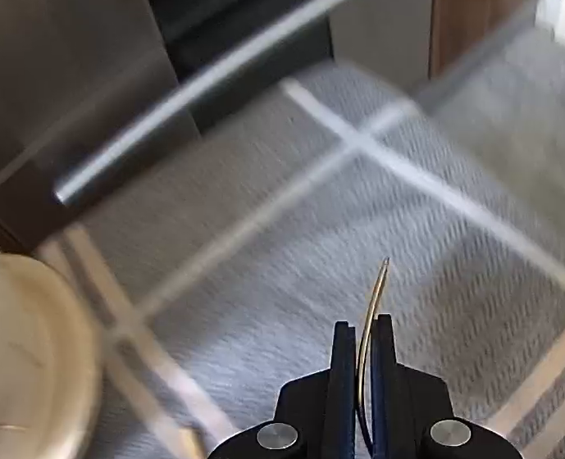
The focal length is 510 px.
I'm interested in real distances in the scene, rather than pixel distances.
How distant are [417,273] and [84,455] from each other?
13.4cm

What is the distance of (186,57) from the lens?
43.4 cm

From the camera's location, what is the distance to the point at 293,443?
0.077 m

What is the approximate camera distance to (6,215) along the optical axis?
384mm

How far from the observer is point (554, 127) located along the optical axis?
815 millimetres

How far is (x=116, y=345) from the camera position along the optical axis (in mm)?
176

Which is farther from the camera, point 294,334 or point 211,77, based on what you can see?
point 211,77

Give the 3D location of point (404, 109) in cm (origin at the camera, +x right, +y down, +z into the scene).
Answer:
(5.3, -5.3, 21.2)

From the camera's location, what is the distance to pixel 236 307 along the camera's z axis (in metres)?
0.176

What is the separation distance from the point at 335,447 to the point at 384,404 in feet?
0.047

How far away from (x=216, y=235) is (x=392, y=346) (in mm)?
104

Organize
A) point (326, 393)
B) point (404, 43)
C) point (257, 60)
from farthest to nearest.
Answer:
point (404, 43)
point (257, 60)
point (326, 393)

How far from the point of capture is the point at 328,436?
0.080 m

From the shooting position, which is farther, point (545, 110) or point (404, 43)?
point (545, 110)

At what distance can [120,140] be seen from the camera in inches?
15.18

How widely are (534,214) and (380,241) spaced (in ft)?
0.198

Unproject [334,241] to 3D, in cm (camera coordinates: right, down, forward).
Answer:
(1.9, 0.4, 18.3)

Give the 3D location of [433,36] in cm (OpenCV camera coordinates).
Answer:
(22.3, -29.5, 70.3)

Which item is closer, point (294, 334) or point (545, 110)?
point (294, 334)

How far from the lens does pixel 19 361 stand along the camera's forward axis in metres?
0.124

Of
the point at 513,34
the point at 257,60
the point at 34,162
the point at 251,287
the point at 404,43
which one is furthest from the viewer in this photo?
the point at 513,34

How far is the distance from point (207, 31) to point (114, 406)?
14.10 inches

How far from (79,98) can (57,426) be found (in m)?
0.306
